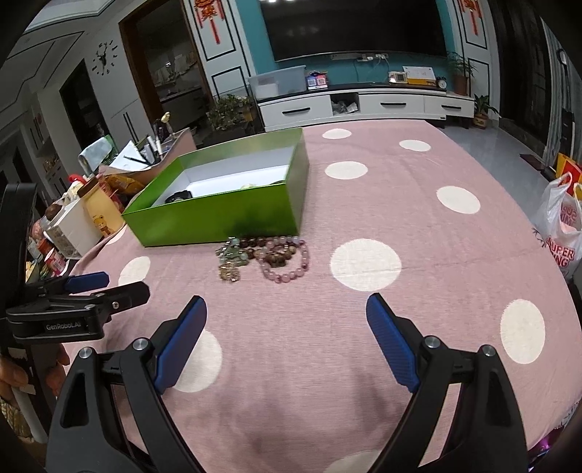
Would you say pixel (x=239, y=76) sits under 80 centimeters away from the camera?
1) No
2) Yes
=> 1
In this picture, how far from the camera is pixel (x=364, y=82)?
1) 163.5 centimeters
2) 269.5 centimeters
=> 1
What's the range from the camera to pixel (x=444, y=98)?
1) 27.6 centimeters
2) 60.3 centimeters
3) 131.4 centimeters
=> 3
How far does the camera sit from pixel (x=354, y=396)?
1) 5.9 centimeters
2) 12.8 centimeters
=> 2
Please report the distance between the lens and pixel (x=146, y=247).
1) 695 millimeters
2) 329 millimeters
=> 2
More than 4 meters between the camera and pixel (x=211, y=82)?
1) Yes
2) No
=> 2
